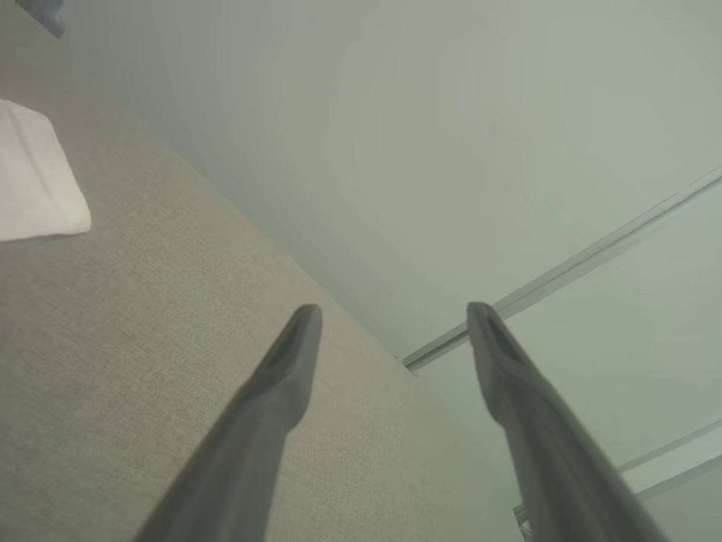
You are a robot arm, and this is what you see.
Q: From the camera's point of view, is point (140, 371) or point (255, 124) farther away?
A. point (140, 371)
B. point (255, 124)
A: B
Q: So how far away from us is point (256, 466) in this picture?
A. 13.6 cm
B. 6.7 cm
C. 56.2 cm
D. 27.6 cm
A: B
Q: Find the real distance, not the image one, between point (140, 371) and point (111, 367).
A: 1.5 cm
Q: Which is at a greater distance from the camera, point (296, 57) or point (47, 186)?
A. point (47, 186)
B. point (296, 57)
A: B
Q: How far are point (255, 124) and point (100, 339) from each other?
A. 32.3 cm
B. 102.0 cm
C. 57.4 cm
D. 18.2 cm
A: C
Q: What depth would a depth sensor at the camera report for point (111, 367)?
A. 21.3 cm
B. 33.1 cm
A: A
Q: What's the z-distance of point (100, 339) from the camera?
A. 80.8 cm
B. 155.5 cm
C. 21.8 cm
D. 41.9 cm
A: C
